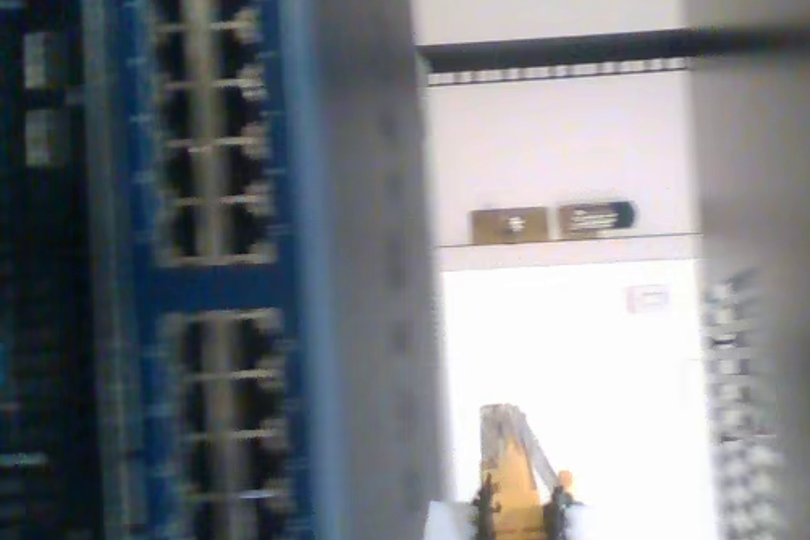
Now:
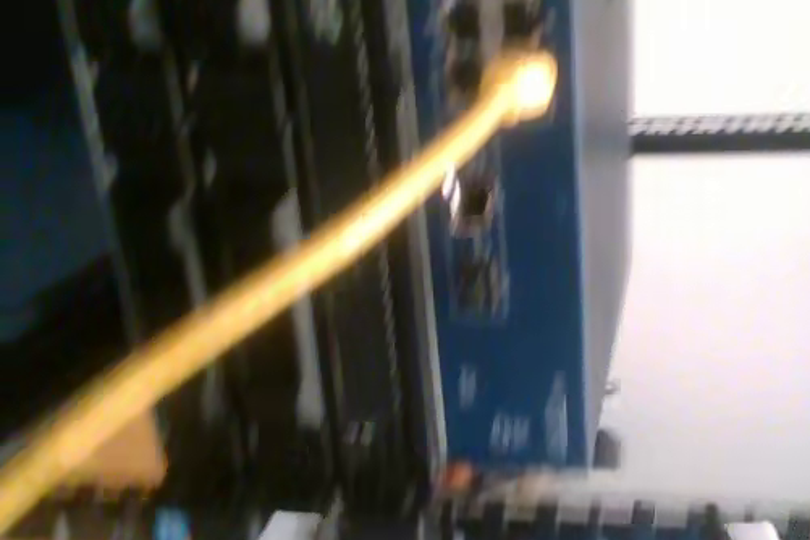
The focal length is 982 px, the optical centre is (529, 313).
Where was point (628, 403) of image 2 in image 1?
out of view
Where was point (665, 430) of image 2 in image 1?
out of view
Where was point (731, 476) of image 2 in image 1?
out of view
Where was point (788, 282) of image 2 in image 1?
out of view
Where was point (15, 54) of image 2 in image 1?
out of view
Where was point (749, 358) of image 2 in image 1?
out of view
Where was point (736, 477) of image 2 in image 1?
out of view
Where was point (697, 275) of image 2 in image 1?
out of view
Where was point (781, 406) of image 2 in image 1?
out of view
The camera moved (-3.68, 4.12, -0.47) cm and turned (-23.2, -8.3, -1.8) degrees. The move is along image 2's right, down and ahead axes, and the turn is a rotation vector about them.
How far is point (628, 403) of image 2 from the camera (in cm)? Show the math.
Match in image 1: out of view, so can't triangulate
Estimated depth ≈ 227.2 cm
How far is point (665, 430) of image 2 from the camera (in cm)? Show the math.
Match in image 1: out of view, so can't triangulate
Estimated depth ≈ 230.1 cm
